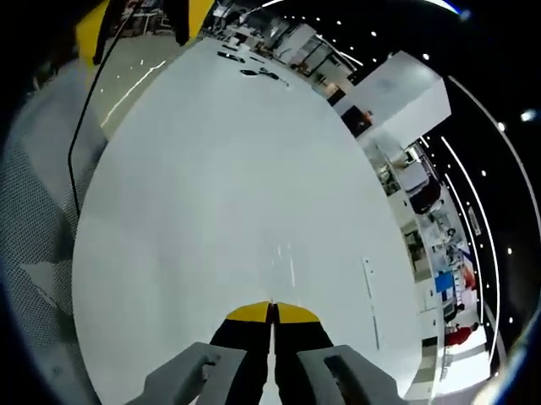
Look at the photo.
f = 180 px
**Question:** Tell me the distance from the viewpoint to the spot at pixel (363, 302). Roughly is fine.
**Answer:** About 35 cm from the camera.

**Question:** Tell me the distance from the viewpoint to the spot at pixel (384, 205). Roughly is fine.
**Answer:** About 77 cm from the camera.

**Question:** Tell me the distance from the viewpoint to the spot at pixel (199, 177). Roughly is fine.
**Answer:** About 26 cm from the camera.

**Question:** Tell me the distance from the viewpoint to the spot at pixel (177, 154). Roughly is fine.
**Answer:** About 25 cm from the camera.

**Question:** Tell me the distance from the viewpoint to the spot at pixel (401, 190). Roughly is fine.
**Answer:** About 180 cm from the camera.

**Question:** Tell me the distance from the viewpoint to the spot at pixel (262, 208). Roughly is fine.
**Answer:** About 30 cm from the camera.

